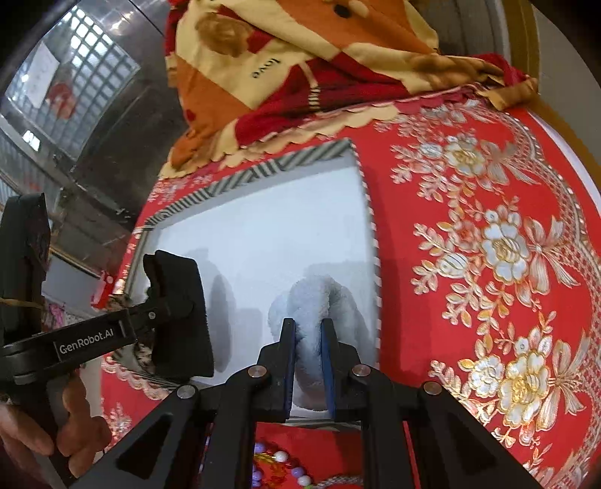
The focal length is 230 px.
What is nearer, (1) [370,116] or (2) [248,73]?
(1) [370,116]

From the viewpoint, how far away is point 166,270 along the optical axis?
16.3 cm

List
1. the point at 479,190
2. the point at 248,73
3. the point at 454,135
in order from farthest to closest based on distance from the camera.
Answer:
the point at 248,73
the point at 454,135
the point at 479,190

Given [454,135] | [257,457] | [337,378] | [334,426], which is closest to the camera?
[337,378]

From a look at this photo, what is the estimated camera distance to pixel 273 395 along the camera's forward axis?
0.217 feet

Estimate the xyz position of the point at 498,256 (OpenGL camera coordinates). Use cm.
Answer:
(15.1, 0.8, -13.2)

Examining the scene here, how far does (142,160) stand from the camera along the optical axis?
676 mm

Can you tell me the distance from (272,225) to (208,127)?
299 mm

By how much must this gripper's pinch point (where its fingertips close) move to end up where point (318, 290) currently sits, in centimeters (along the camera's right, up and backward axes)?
(0.8, 2.3, -0.3)

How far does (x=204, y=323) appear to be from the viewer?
0.160 meters

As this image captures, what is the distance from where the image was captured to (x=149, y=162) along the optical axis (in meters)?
0.694

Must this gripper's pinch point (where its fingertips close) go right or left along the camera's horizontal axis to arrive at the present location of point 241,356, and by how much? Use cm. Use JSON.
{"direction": "left", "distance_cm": 5.4}

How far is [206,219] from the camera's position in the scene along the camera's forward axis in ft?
0.934

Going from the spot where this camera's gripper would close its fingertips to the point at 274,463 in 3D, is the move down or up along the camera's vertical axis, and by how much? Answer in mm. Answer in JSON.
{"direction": "down", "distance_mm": 116}

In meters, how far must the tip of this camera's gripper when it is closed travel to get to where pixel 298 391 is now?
0.035

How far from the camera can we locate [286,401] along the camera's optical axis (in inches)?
2.54

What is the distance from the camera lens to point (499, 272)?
12.8cm

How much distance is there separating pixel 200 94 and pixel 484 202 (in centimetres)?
48.7

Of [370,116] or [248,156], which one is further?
[248,156]

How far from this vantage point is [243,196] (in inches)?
10.54

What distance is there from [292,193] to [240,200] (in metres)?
0.073

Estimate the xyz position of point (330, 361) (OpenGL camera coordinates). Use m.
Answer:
(0.010, -0.035, -0.081)

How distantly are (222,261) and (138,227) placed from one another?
29.8 centimetres

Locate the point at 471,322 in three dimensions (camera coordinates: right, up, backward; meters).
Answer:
(0.117, -0.038, -0.127)

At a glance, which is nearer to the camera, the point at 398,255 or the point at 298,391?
the point at 298,391

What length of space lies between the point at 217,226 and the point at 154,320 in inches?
6.42

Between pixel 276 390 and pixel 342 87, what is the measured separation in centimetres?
38.2
